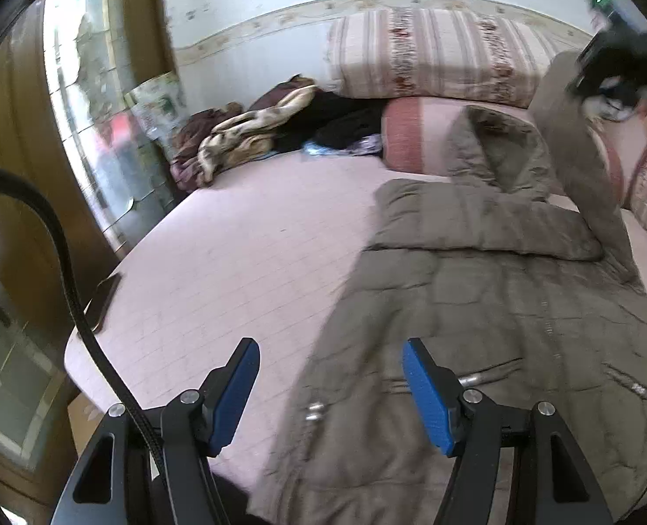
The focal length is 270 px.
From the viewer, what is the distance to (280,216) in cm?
52.5

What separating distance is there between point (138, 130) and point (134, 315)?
832 mm

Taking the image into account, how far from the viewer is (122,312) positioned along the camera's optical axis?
369 millimetres

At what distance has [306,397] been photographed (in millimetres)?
207

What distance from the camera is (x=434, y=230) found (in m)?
0.34

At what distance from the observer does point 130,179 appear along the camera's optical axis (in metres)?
0.80

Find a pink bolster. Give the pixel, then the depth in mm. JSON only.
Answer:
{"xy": [415, 133], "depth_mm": 627}

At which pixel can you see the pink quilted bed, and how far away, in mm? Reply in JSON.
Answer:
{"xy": [246, 260], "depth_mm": 427}

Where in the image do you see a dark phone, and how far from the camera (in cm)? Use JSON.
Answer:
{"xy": [104, 301], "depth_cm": 38.3}

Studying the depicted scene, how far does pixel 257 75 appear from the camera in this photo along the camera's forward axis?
874 mm

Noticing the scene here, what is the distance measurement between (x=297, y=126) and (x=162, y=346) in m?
0.76

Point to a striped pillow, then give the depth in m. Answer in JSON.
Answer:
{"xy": [425, 54], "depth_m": 0.524}

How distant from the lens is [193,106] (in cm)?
101.0

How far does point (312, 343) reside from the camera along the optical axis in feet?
0.95

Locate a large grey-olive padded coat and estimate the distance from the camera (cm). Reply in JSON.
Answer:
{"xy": [487, 312], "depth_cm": 24.4}

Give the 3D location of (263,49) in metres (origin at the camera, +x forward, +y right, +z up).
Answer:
(0.794, -0.244, 0.840)

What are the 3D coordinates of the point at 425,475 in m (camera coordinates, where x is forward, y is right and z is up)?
(0.147, 0.077, -0.162)

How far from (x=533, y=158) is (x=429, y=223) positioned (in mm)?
362

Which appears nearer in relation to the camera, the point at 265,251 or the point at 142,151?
the point at 265,251

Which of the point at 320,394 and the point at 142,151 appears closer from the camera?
the point at 320,394

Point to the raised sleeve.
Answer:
(583,164)

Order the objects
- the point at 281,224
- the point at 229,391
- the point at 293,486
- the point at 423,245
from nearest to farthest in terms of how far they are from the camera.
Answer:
the point at 229,391 → the point at 293,486 → the point at 423,245 → the point at 281,224

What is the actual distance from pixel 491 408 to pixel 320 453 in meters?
0.15
